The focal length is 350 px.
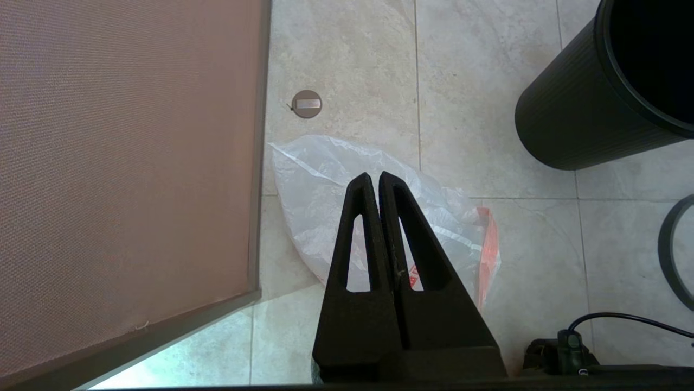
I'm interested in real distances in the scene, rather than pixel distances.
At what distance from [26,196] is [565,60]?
0.624m

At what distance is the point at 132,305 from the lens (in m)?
0.294

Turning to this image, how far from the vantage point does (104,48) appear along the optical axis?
0.876 feet

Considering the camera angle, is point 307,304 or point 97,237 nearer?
point 97,237

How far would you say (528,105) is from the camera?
645 millimetres

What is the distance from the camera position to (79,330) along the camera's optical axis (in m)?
0.242

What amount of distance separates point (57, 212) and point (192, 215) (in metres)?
0.169

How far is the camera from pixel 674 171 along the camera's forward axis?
2.274 ft

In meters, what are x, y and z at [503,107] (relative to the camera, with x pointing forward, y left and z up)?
(0.722, -0.323, 0.187)

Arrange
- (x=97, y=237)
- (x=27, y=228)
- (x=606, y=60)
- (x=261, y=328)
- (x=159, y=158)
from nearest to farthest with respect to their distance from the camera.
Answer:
(x=27, y=228), (x=97, y=237), (x=159, y=158), (x=606, y=60), (x=261, y=328)

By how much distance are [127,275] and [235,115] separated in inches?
11.90

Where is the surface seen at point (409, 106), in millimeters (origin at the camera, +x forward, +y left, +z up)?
(714, -127, 187)

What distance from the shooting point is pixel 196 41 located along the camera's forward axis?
40.0 centimetres

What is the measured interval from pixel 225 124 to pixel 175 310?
0.814 ft

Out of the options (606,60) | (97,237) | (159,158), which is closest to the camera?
(97,237)

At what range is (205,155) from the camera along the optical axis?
1.381 feet

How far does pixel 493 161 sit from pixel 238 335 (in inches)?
22.66

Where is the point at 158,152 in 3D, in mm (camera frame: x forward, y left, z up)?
(325, 172, 43)

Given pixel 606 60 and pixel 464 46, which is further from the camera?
pixel 464 46

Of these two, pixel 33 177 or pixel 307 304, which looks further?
pixel 307 304

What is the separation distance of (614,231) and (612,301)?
0.430ft

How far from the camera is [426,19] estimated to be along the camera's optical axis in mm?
759

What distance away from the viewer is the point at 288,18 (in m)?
0.743
